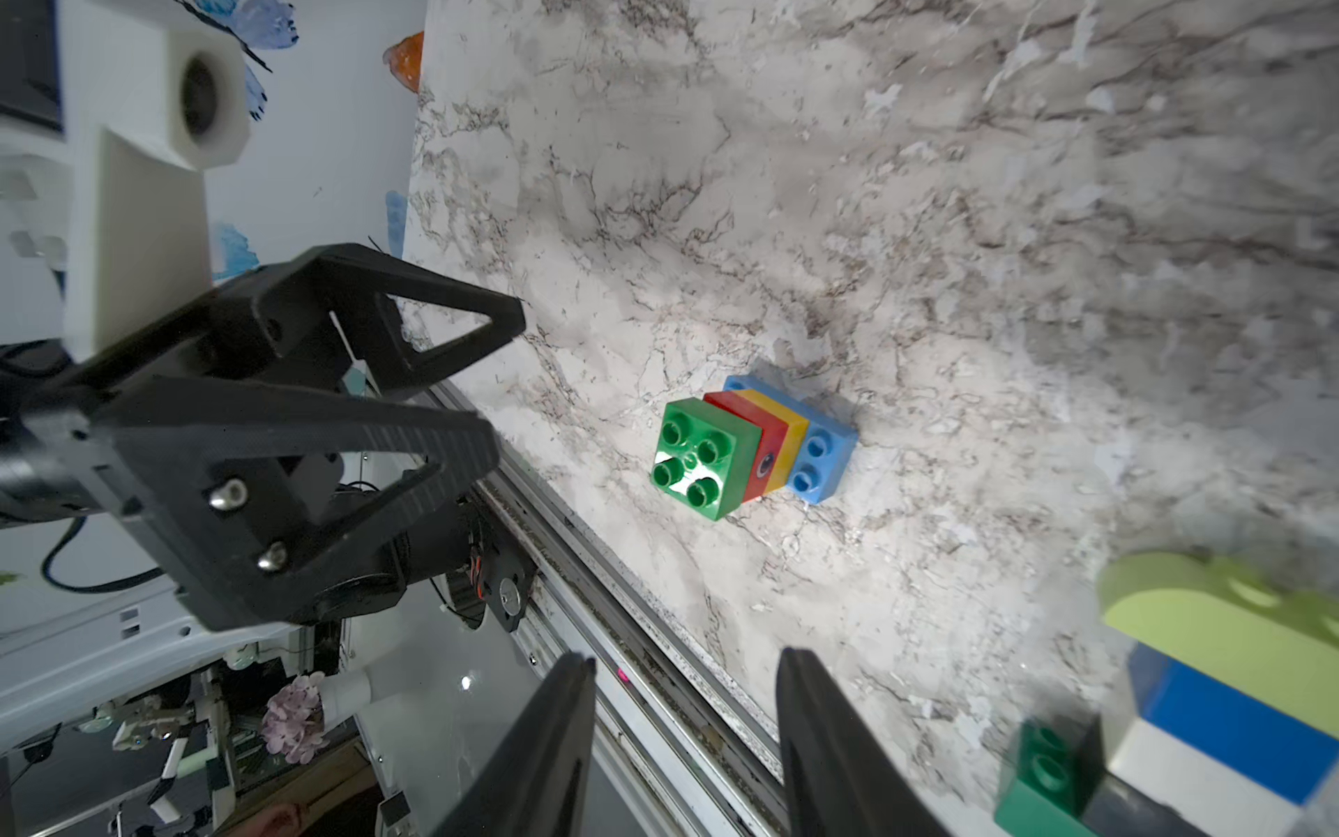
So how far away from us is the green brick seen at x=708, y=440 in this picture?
It's roughly 16.4 cm from the lens.
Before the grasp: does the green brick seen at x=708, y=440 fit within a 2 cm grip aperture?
No.
